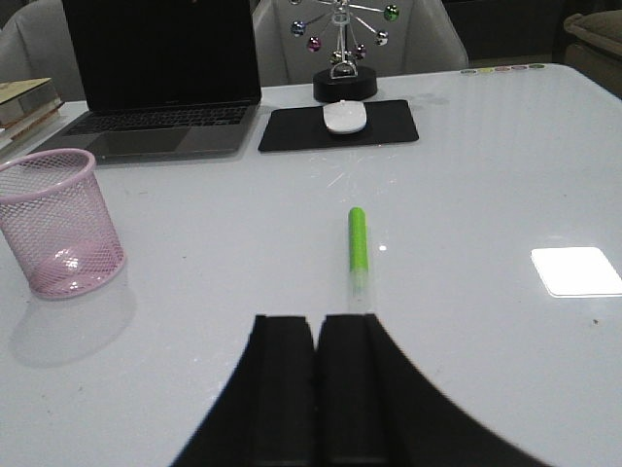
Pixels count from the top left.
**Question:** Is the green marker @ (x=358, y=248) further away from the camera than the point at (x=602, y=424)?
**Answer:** Yes.

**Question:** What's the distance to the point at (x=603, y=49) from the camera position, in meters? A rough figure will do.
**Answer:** 1.33

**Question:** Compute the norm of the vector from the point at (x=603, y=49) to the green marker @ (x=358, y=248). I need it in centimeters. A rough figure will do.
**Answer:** 131

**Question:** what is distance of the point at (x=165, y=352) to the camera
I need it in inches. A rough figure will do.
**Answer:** 13

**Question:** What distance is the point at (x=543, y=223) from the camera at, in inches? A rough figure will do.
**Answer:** 17

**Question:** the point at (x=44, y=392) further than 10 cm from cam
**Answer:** Yes.

